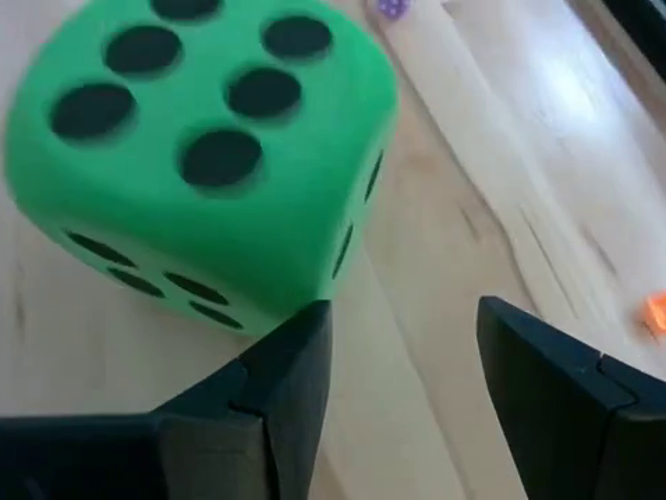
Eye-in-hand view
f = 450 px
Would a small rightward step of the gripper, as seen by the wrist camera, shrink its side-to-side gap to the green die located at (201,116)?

No.

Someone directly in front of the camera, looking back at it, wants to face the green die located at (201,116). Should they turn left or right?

Right.

